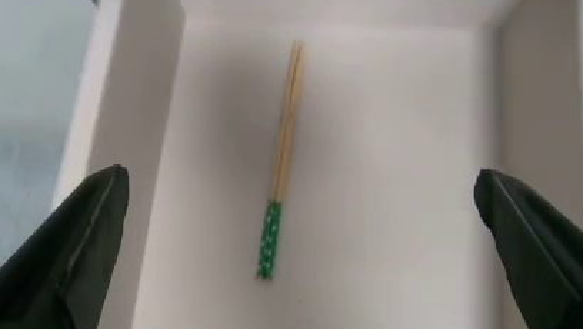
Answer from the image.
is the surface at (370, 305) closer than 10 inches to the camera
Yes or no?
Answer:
No.
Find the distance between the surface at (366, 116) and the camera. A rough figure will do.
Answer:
18 inches.
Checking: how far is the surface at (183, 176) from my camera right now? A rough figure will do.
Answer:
17 inches.
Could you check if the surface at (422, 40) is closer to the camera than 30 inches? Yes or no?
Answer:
Yes.
